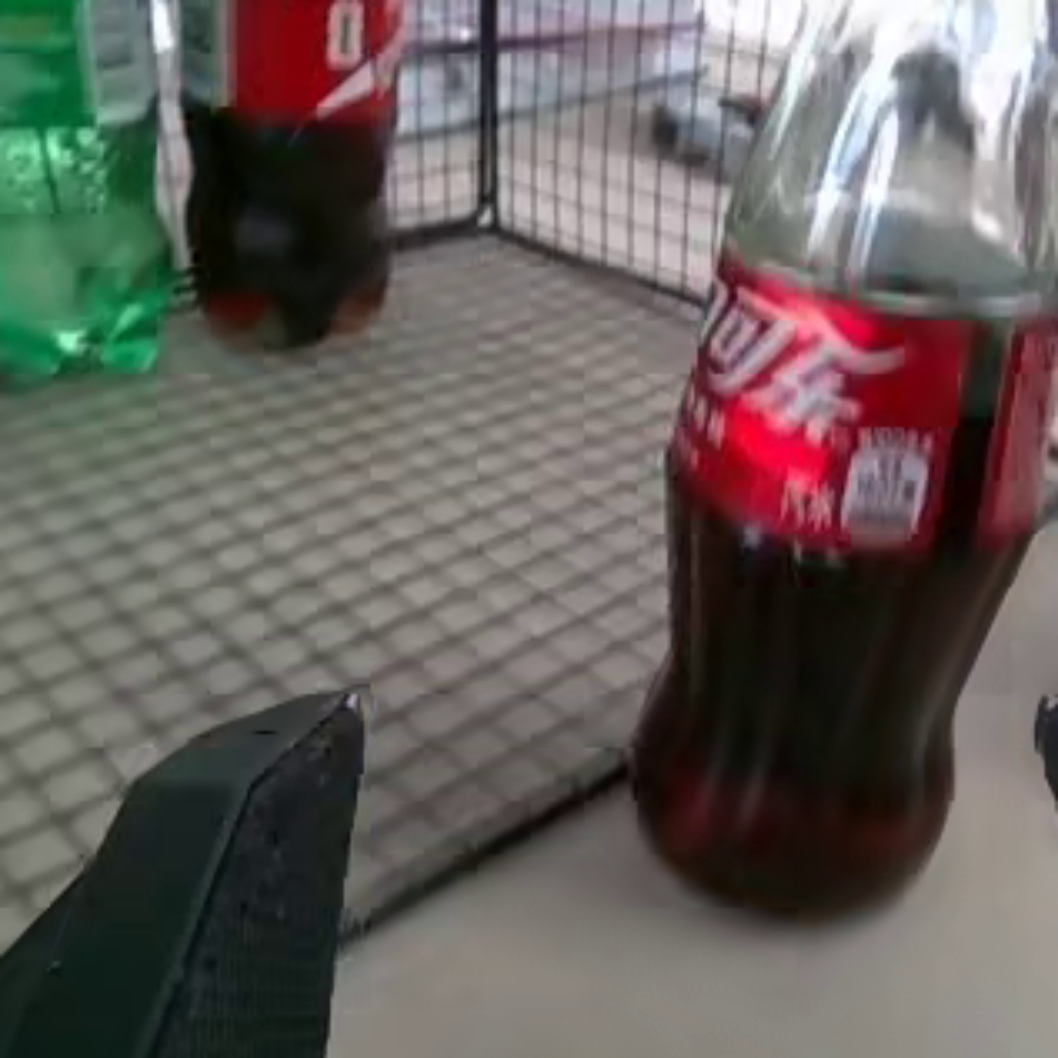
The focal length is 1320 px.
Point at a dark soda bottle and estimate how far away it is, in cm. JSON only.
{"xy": [856, 458], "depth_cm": 18.0}
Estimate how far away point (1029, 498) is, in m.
0.193
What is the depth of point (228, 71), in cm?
35.8
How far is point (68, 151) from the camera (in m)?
0.345
